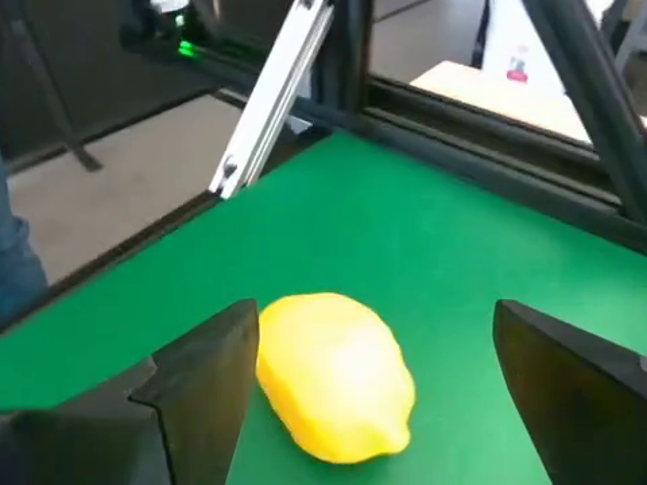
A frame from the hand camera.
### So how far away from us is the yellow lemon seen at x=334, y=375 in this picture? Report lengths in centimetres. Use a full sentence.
From where the picture was taken, the yellow lemon seen at x=334, y=375 is about 14.0 cm away.

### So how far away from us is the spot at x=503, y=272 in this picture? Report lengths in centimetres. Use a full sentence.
From where the picture was taken, the spot at x=503, y=272 is about 23.1 cm away.

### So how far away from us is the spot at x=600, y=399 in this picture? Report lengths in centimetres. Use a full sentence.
From where the picture was taken, the spot at x=600, y=399 is about 6.7 cm away.

